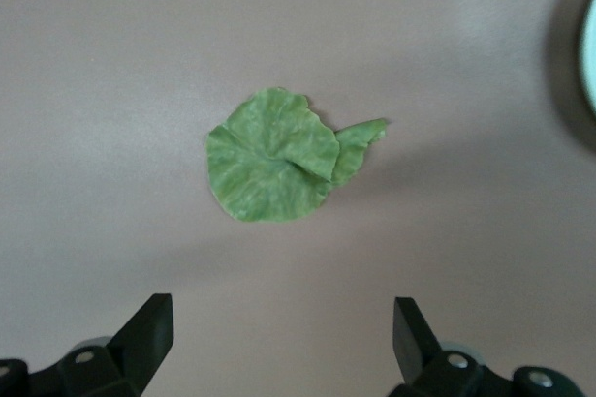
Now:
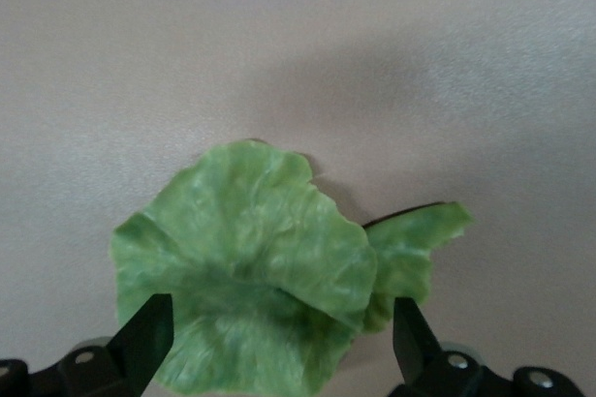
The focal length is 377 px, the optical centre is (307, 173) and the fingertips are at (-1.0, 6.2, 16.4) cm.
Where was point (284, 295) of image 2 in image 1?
[294, 165]
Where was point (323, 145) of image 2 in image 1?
[313, 91]
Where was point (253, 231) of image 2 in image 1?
[278, 133]
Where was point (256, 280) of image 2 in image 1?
[280, 157]
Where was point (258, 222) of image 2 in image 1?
[281, 128]
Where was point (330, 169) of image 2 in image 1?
[317, 103]
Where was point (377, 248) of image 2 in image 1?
[340, 142]
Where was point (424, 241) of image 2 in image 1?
[363, 137]
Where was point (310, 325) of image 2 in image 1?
[307, 182]
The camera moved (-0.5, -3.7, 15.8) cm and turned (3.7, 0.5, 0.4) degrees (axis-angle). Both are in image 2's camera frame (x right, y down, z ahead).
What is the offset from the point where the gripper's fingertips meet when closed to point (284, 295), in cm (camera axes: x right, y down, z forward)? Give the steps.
Match in image 1: (294, 165)
Lens distortion: small
Without the rotation = (294, 165) rotated by (-3.7, -0.5, -0.4) degrees = (291, 189)
Shift in y = 189 - 295 = -106 px
Pixels from centre = 189 - 173 = 16 px
Depth = (focal length × move down - pixels from centre × move ahead) / shift = (377 × (-3.7) - 16 × 15.8) / (-106) = (-1394.9 - 252.8) / (-106) = -1647.7 / (-106) = 15.5 cm
Right of the camera = (x - centre x) × depth / focal length = (284 - 307) × 15.5 / 377 = -0.9 cm
Down from the camera = (y - centre y) × depth / focal length = (295 - 173) × 15.5 / 377 = 5.0 cm
Offset = (right, down, depth) - fingertips = (-0.9, 5.0, 15.5) - (-1.0, 6.2, 16.4) = (0.1, -1.2, -0.9) cm
Between the fingers? maybe
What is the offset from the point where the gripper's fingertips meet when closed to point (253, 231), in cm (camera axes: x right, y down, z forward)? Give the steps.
Match in image 1: (278, 133)
Lens distortion: small
Without the rotation = (278, 133) rotated by (-3.7, -0.5, -0.4) degrees = (275, 158)
Shift in y = 158 - 231 = -73 px
Pixels from centre = 158 - 173 = -15 px
Depth = (focal length × move down - pixels from centre × move ahead) / shift = (377 × (-3.7) - (-15) × 15.8) / (-73) = (-1394.9 - (-237)) / (-73) = -1157.9 / (-73) = 15.9 cm
Right of the camera = (x - centre x) × depth / focal length = (253 - 307) × 15.9 / 377 = -2.3 cm
Down from the camera = (y - centre y) × depth / focal length = (231 - 173) × 15.9 / 377 = 2.4 cm
Offset = (right, down, depth) - fingertips = (-2.3, 2.4, 15.9) - (-1.0, 6.2, 16.4) = (-1.3, -3.8, -0.5) cm
Between the fingers? no
